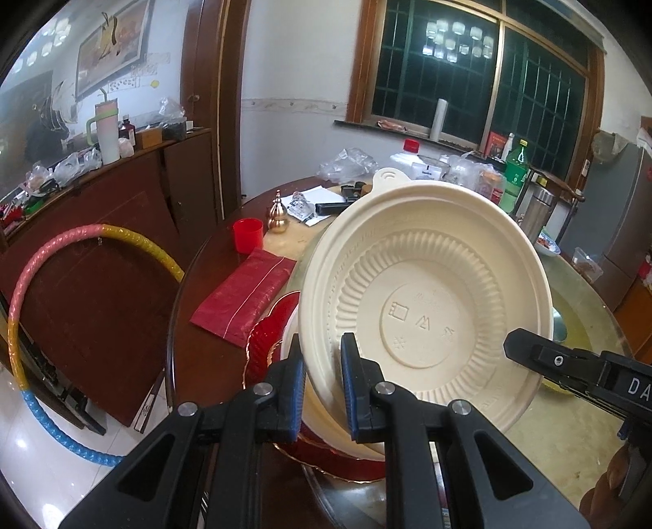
(1) distance camera the spot at pixel (336, 392)
Round it. Answer in a sentence.
Solution: Measured from the camera, the spot at pixel (336, 392) is 9 centimeters away.
(2) Please compute the straight-line distance between the cream disposable bowl near (428, 301) and the spot at pixel (418, 244). Round it. Answer in a sentence. (Use "None" if it's out of view.)
Solution: In the real scene, the cream disposable bowl near (428, 301) and the spot at pixel (418, 244) are separated by 4 centimeters, point to point.
(3) Who's closer to the camera, the spot at pixel (461, 180) or the spot at pixel (331, 109)? Answer in a sentence.
Solution: In the depth comparison of the spot at pixel (461, 180) and the spot at pixel (331, 109), the closer one is the spot at pixel (461, 180).
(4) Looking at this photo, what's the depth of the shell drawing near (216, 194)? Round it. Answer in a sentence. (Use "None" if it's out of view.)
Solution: None
